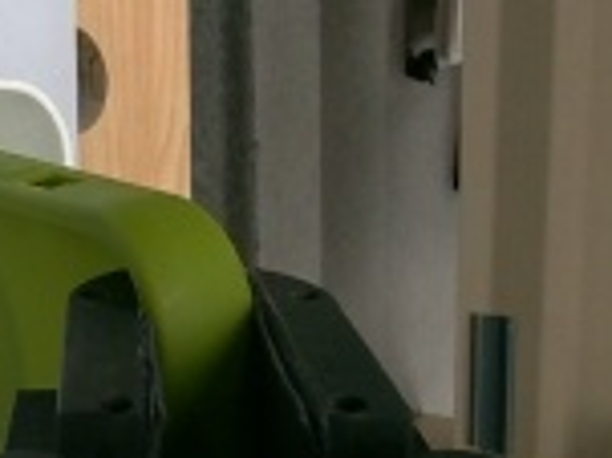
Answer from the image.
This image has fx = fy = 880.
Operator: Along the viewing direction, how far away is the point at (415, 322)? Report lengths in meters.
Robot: 2.06 meters.
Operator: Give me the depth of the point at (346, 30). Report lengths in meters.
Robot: 1.78 meters.
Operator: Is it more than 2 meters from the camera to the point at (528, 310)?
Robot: No.
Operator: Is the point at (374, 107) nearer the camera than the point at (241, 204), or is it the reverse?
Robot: The point at (241, 204).
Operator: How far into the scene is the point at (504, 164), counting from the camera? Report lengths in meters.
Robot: 1.39 meters.
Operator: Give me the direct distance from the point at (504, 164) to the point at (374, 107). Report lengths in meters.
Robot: 0.53 meters.
